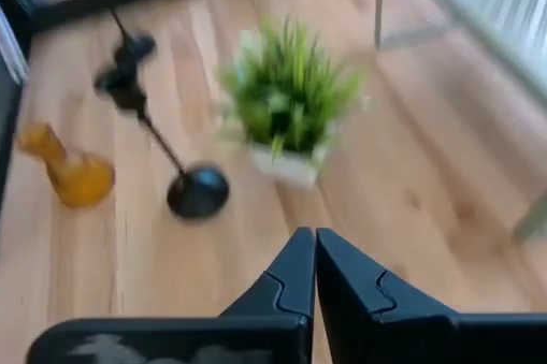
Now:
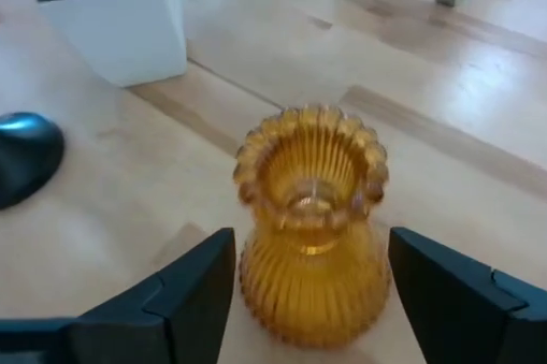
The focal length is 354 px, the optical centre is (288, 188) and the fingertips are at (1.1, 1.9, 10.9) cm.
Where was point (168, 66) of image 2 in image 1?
[301, 183]
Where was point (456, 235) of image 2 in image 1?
out of view
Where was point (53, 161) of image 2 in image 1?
[216, 203]
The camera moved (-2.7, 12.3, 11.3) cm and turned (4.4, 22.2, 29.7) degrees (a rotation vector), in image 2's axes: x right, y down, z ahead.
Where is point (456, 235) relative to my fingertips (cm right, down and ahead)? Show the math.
Match in image 1: out of view, so can't triangulate
Estimated depth ≈ 16.1 cm
Right of the camera = (x − centre x) × depth / focal length = (456 − 288) × 16.1 / 354 = 7.6 cm
Down from the camera = (y − centre y) × depth / focal length = (235 − 188) × 16.1 / 354 = 2.1 cm
Offset = (right, down, depth) − fingertips = (7.6, 2.1, 16.1) − (1.1, 1.9, 10.9) = (6.5, 0.2, 5.2) cm
Would closing now pinch that exact spot? no
